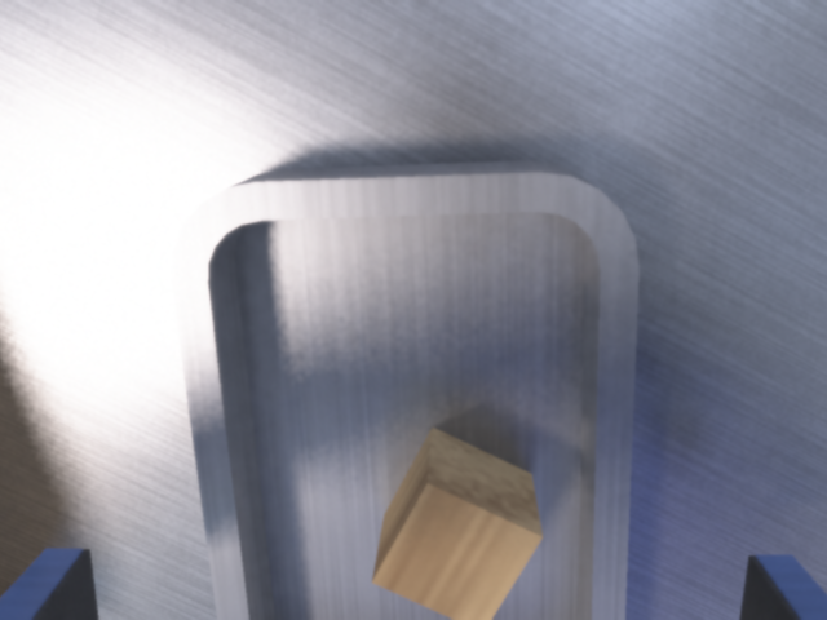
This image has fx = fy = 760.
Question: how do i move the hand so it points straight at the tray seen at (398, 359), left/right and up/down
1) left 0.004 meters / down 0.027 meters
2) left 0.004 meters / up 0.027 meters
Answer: 2)

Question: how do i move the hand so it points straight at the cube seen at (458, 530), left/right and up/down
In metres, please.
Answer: right 0.006 meters / up 0.006 meters

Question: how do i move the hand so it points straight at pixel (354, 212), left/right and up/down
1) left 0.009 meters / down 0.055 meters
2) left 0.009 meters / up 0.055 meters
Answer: 2)

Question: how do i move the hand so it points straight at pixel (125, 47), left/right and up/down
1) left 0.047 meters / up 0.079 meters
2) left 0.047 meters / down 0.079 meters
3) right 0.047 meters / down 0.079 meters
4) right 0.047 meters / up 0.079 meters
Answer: 1)

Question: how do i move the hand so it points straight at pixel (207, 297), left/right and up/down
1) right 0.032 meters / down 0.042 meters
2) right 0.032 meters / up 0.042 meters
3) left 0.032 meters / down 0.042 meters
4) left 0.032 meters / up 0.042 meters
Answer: 4)

